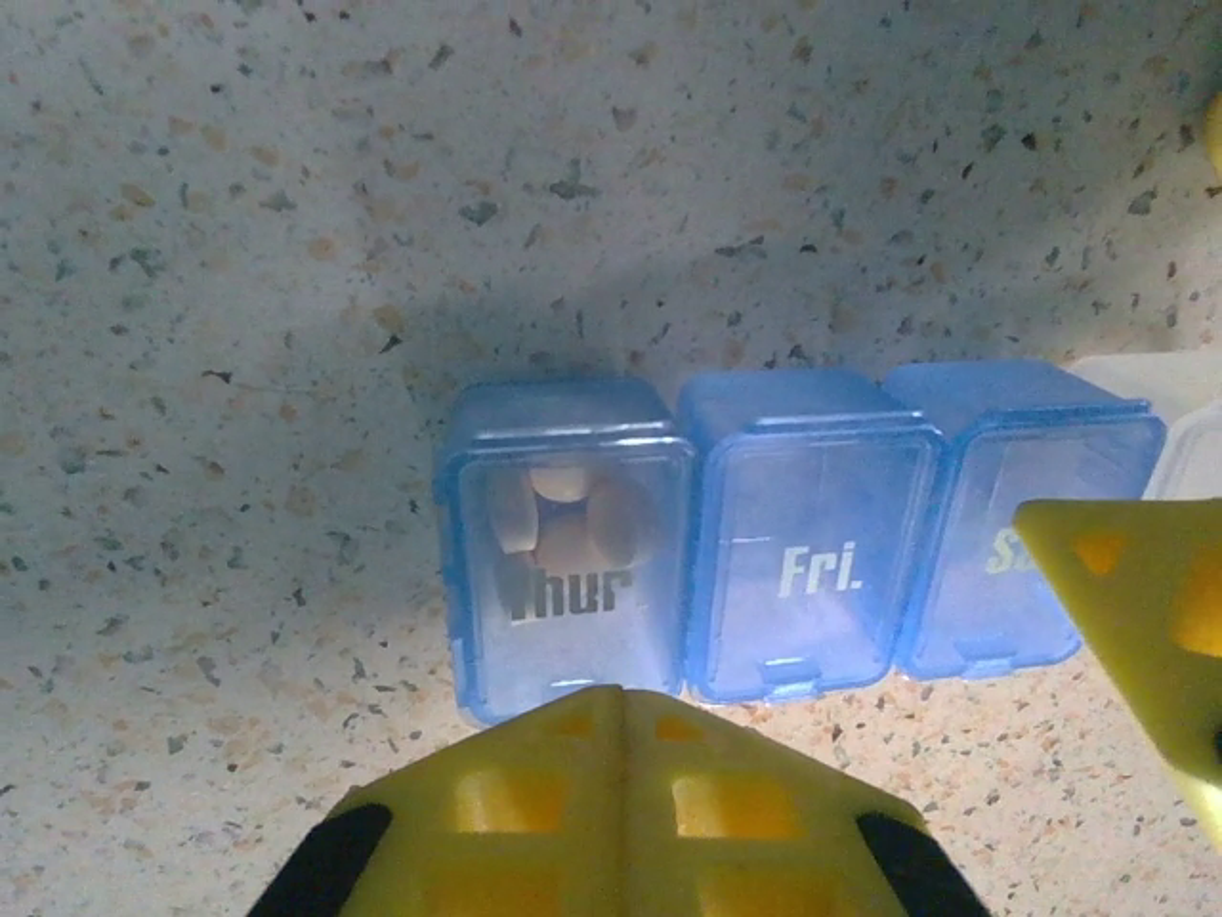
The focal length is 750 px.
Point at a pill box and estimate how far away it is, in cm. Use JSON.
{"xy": [562, 486], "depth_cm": 8.1}
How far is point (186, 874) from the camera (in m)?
0.115
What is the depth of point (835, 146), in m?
0.096
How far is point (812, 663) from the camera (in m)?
0.094
